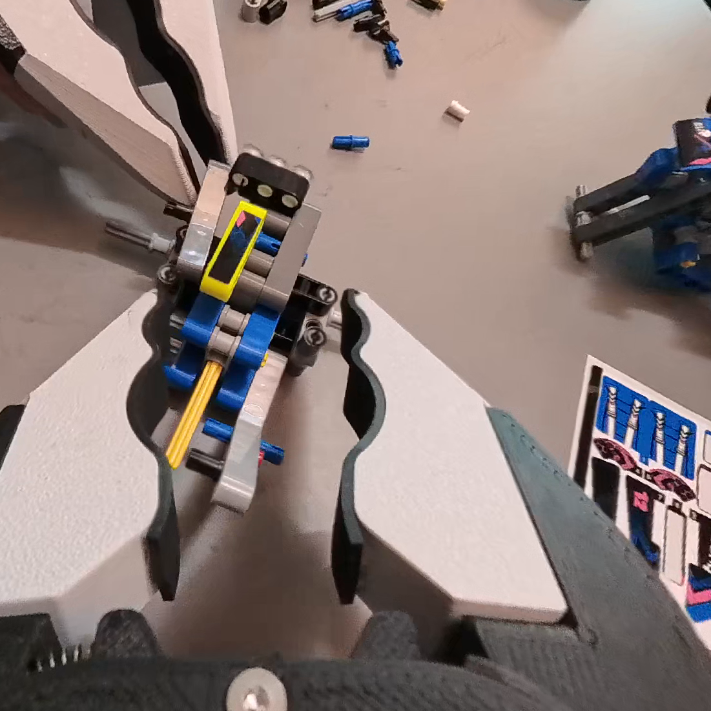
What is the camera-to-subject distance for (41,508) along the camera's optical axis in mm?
66

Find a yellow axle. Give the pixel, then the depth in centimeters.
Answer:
(193, 412), 13.1 centimeters

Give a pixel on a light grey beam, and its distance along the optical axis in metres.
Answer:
[243,460], 0.125 metres

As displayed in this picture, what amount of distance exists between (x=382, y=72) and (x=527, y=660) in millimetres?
267

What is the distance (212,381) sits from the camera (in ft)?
0.447

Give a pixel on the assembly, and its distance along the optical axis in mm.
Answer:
[240, 279], 139 mm

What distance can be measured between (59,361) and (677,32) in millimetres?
430

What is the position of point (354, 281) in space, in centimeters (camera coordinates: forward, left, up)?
(20.4, 0.3, 2.9)

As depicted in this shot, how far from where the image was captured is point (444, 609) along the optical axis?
0.067m

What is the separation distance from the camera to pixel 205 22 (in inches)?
5.76

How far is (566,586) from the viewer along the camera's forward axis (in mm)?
71

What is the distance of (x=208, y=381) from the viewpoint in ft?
0.445

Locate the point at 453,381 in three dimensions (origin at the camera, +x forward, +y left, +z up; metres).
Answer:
(0.104, -0.017, -0.005)

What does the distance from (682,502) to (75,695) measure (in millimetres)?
220

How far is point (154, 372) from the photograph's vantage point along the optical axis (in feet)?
0.326

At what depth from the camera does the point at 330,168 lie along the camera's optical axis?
22.4 centimetres
